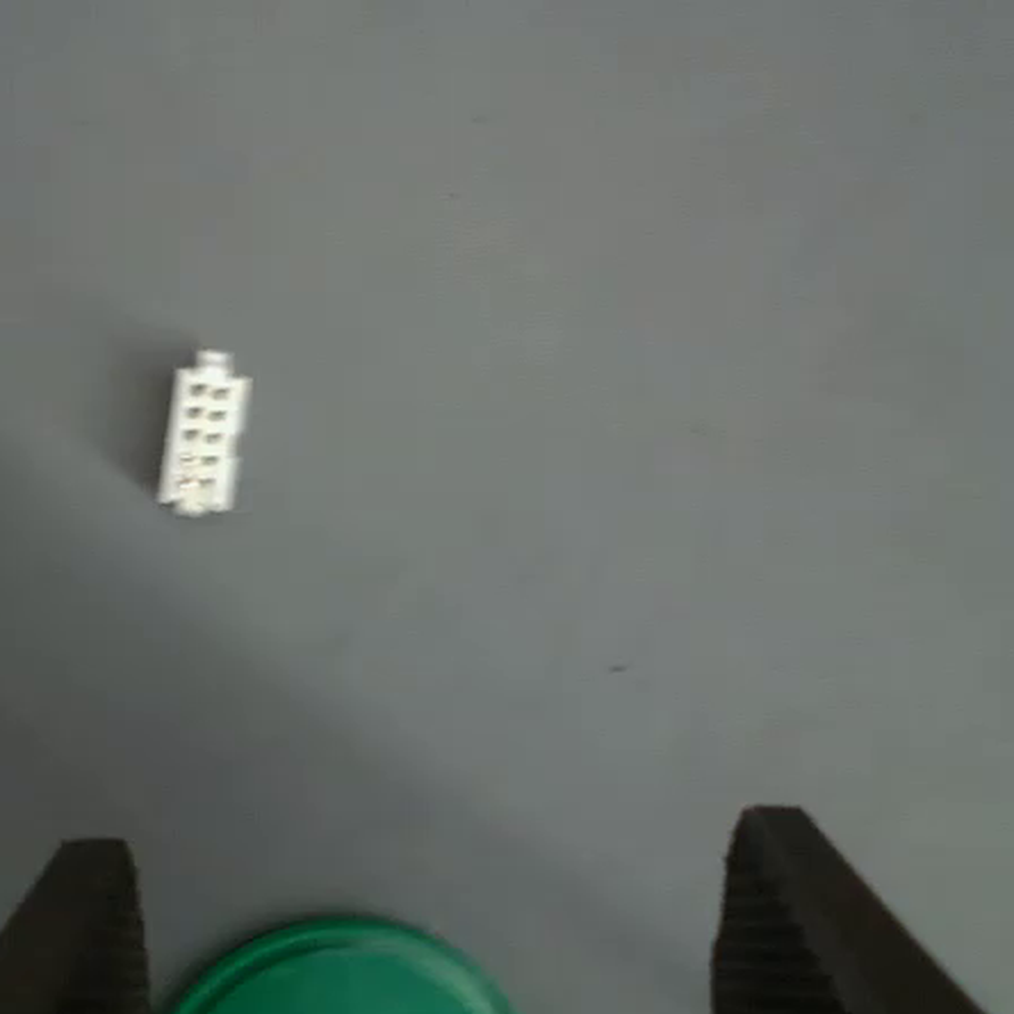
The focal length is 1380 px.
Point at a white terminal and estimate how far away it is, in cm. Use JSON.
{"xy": [208, 404], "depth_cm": 24.8}
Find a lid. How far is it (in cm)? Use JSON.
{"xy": [329, 1003], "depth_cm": 29.1}
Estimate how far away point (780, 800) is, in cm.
30.2
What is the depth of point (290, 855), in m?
0.289
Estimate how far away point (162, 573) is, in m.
0.276
